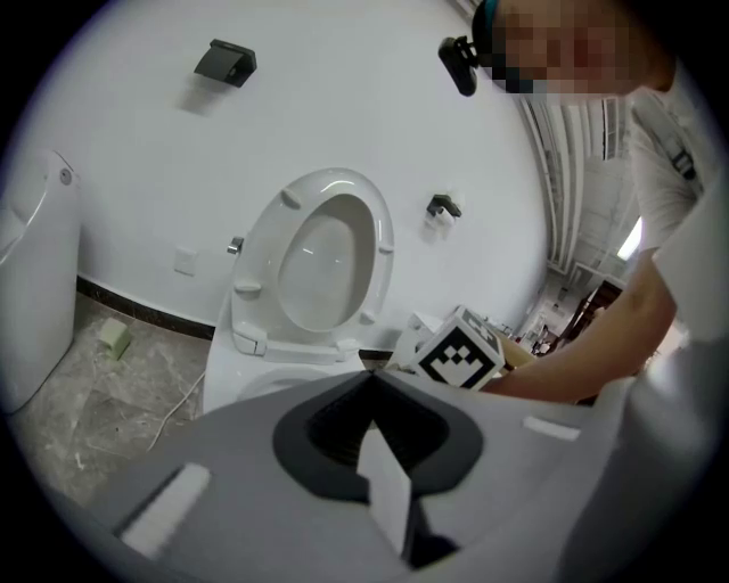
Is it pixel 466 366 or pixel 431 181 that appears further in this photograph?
pixel 431 181

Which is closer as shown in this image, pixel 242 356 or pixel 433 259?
pixel 242 356

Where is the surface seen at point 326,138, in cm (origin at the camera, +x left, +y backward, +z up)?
(15.0, -51.0, 56.7)

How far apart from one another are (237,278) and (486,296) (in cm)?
196.8

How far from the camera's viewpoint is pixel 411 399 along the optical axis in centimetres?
7.3

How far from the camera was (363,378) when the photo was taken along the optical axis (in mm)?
96

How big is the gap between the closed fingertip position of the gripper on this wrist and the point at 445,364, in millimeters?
73

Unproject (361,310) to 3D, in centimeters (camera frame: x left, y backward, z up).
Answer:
(1.2, -43.1, -5.2)

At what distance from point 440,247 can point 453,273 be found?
283 millimetres

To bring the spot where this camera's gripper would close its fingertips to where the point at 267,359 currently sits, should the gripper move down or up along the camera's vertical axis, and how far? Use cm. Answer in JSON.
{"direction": "down", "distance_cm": 9.3}

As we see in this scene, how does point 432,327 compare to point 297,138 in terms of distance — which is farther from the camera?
point 432,327

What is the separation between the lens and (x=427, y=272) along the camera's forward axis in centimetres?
104.7

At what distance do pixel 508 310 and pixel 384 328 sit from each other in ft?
7.56

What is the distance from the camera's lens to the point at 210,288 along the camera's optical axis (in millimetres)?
553

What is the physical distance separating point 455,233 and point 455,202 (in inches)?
10.41

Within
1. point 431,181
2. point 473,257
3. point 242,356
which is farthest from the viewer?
point 473,257

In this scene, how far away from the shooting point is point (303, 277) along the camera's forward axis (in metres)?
0.39

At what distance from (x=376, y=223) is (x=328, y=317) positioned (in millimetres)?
259

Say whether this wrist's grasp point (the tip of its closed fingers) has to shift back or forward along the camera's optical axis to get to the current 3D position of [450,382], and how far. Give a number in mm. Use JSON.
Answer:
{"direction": "forward", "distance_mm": 26}

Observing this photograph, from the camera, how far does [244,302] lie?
287 mm

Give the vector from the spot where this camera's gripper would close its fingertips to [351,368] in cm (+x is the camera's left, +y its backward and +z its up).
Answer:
(4.9, -33.5, -16.2)

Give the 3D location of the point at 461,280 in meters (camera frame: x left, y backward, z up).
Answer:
(-0.749, -1.247, 0.071)

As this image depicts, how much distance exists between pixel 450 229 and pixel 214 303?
4.240 feet

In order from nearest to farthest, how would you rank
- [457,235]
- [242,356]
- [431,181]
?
[242,356]
[431,181]
[457,235]

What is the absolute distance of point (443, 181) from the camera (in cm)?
79.7

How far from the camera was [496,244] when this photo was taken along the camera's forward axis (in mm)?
1258

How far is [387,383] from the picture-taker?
3.58 inches
